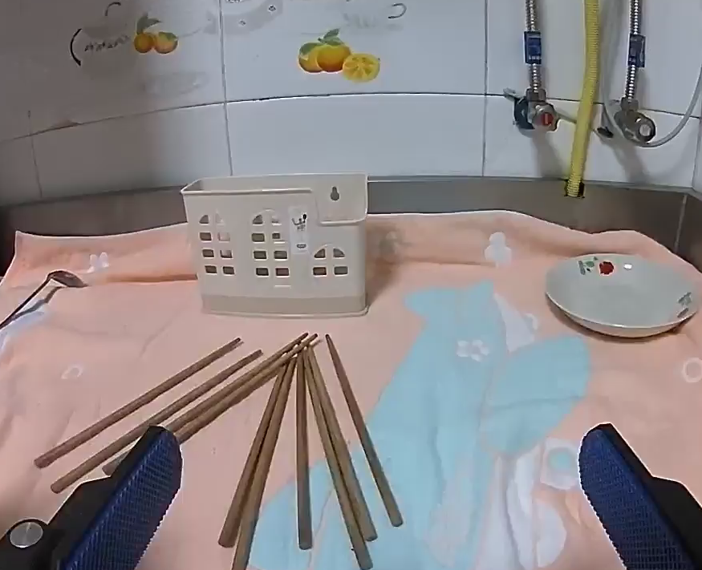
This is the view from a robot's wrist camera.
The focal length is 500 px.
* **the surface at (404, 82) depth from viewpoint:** 57.6 cm
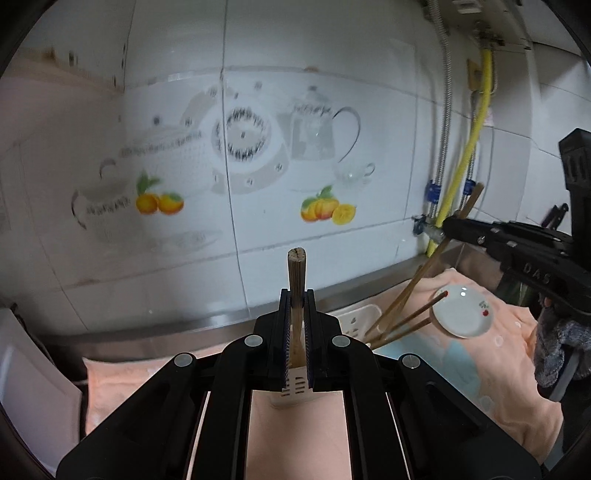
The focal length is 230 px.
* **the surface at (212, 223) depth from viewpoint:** 29.0 cm
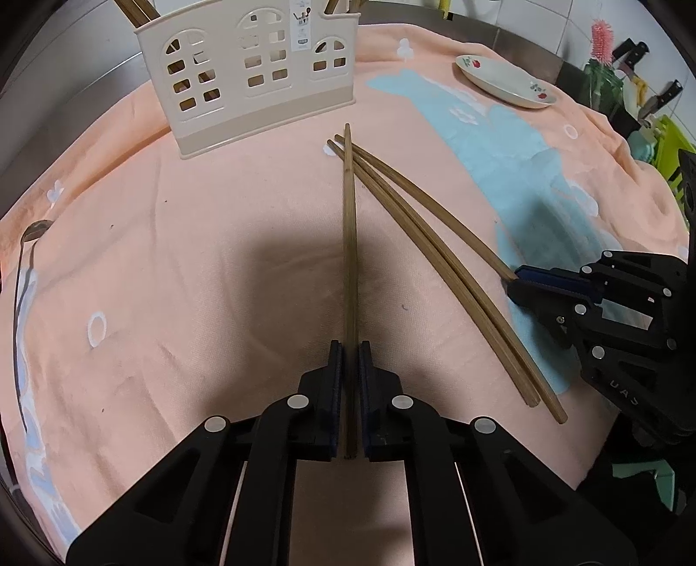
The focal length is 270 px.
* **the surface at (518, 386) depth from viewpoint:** 11.9 cm
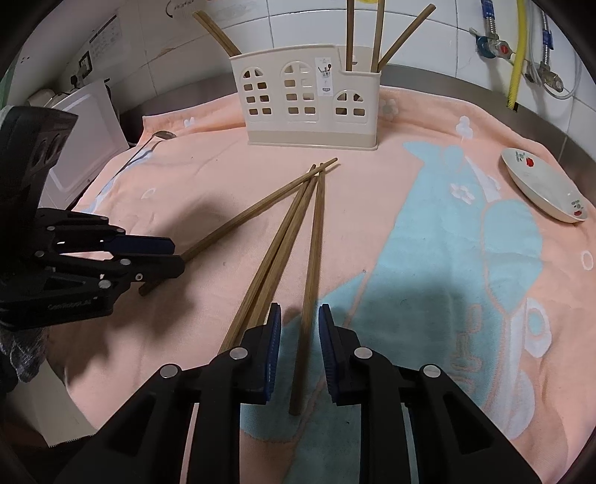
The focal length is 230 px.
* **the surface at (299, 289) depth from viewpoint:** 15.2 cm
